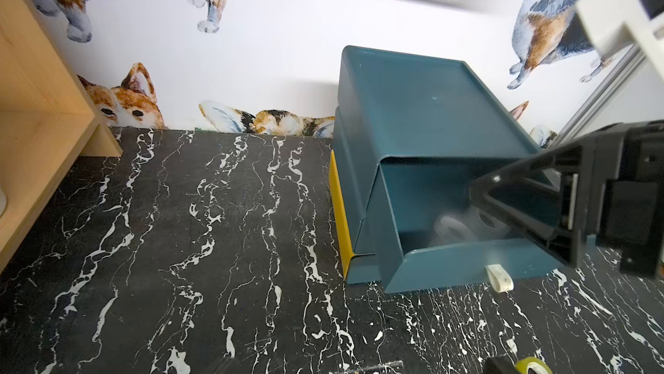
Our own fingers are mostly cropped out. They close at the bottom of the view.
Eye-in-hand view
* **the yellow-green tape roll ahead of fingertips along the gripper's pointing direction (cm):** 18
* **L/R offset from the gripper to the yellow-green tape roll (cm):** 24 right
